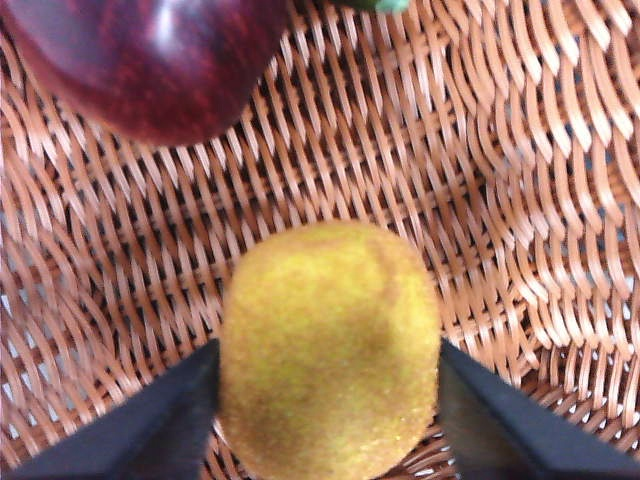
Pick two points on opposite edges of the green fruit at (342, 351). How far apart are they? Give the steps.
True size ≈ 4.9 cm
Edge pixels: (221, 351), (438, 351)
Apparent size = 438 - 221 = 217 px
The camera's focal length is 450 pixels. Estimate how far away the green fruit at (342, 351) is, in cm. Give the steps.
Distance = focal length · true size / apparent size = 450 · 4.9 / 217 = 10.2 cm
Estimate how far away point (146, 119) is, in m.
0.103
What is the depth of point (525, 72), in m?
0.120
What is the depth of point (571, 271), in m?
0.127
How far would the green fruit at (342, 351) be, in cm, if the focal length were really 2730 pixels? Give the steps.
Distance = focal length · true size / apparent size = 2730 · 4.9 / 217 = 61.6 cm
